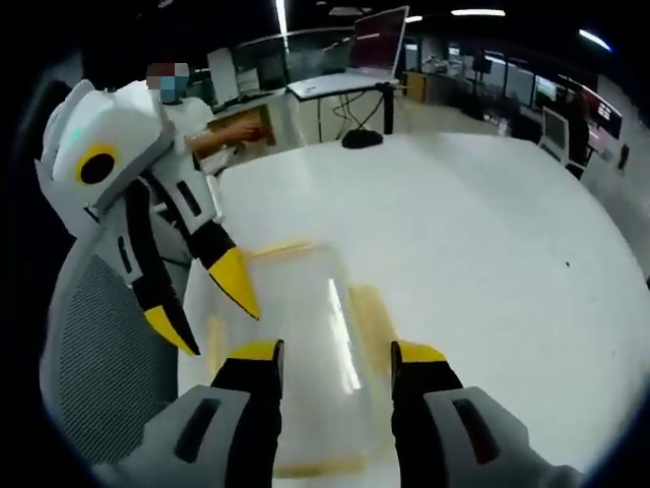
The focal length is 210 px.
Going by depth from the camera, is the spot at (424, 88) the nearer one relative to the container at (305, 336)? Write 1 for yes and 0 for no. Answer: 0
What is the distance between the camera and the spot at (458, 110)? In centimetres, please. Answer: 320.7 centimetres or so.
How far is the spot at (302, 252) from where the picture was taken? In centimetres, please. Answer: Around 26.8 centimetres.
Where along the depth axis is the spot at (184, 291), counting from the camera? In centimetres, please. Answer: Approximately 26.2 centimetres.
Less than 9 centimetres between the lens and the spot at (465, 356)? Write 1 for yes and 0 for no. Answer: 0
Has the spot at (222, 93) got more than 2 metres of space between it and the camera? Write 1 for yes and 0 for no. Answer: 1
